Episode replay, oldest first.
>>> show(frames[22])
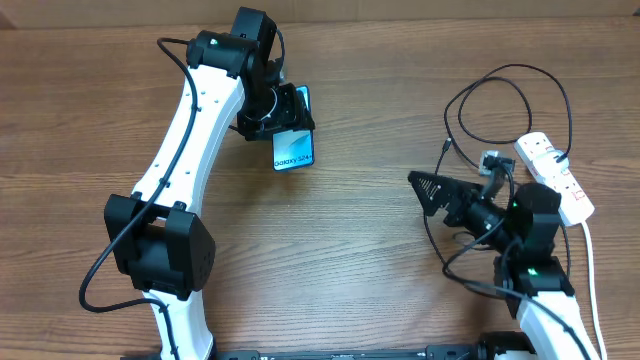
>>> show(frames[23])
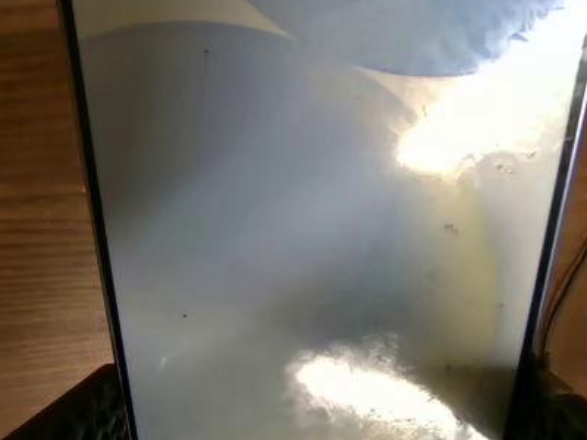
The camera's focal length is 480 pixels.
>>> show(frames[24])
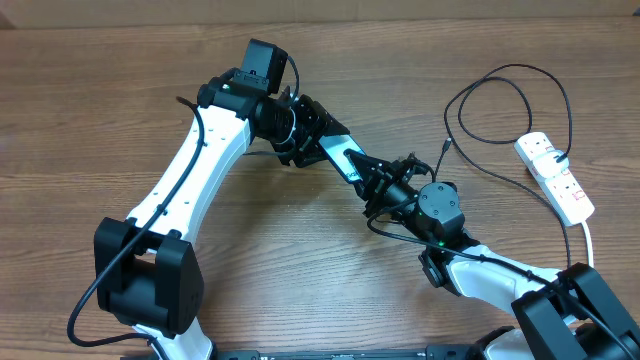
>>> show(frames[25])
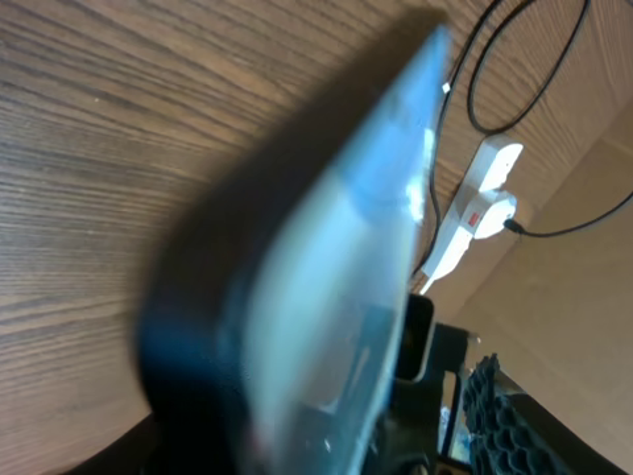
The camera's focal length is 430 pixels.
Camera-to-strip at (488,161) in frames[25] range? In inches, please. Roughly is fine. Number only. 18
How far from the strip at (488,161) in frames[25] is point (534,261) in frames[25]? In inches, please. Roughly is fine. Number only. 17
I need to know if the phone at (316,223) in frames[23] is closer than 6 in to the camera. Yes
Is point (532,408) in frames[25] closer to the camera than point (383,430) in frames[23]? Yes
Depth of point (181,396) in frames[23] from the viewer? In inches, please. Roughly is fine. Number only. 3
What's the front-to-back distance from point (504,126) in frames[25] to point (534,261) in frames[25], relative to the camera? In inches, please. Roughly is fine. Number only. 13
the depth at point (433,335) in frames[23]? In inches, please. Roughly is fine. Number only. 3
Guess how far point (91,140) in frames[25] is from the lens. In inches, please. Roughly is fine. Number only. 8
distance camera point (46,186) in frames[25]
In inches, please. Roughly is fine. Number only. 8
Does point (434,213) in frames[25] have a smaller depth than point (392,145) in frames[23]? No
